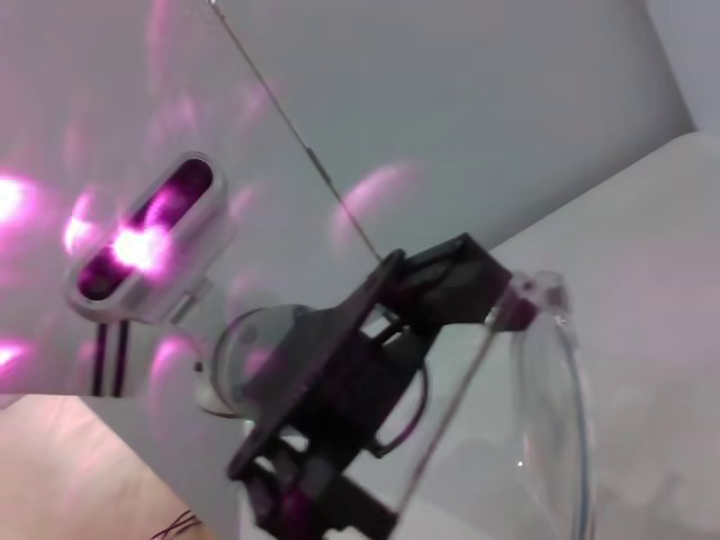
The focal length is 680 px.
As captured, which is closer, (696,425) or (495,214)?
(696,425)

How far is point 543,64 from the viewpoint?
705 millimetres

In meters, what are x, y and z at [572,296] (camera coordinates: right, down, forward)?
(0.187, 0.023, 0.627)

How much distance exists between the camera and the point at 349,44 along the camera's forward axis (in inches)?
25.80

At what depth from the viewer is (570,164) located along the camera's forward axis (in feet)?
2.480

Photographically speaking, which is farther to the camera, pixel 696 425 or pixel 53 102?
pixel 53 102

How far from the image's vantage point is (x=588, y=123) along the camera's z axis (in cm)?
74.2

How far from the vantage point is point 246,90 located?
651mm

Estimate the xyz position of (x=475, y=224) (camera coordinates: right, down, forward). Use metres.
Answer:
(0.120, -0.053, 0.758)

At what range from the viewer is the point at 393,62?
671mm

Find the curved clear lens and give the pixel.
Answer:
(548,395)

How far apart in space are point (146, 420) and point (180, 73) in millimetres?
379

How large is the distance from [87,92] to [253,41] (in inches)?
6.24

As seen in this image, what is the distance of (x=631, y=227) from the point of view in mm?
670

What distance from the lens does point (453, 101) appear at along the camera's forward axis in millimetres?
699

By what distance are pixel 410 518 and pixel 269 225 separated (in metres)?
0.332

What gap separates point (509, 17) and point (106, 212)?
1.437 ft
